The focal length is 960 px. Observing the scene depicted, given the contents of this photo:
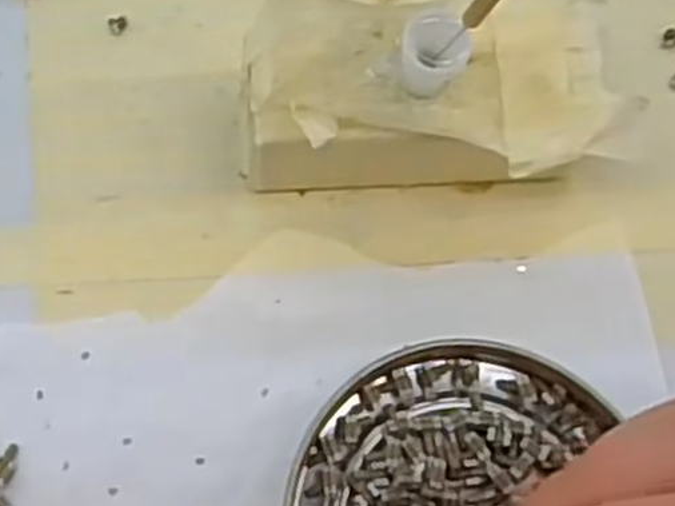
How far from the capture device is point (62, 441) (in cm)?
21.9

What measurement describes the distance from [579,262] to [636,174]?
0.089 ft

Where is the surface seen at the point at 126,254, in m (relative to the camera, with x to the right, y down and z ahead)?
(-0.051, 0.000, 0.231)

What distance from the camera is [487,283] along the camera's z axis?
235mm

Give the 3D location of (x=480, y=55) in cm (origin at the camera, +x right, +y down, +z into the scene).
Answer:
(3.2, -4.4, 21.6)

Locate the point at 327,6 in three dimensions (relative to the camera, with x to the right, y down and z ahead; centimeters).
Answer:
(-0.2, -5.5, 21.1)

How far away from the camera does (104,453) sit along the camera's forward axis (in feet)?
0.719

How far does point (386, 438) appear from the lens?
219 mm

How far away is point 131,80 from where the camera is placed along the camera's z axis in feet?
0.795

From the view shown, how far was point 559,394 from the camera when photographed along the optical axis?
22.4 cm

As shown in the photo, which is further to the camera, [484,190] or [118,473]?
[484,190]

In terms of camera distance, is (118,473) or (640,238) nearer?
(118,473)

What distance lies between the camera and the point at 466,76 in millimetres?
215

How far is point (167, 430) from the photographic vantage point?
22.2 cm

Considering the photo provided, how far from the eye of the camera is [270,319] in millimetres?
229

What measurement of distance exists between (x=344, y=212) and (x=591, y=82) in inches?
2.54

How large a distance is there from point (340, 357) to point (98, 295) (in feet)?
0.194

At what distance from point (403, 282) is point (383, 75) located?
0.051m

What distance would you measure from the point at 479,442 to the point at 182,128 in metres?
0.101

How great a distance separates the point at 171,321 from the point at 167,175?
3.6cm
